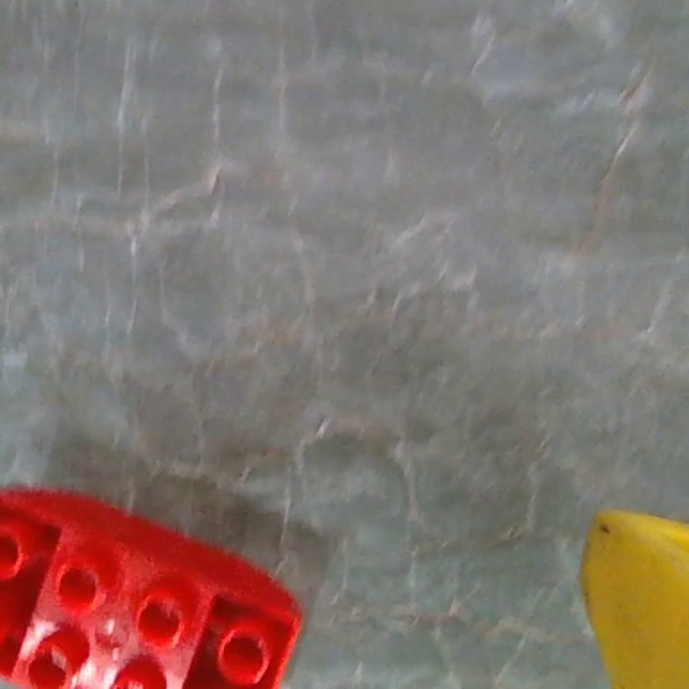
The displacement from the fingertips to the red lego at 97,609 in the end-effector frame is 0.03 m left, 0.04 m down and 0.02 m forward.
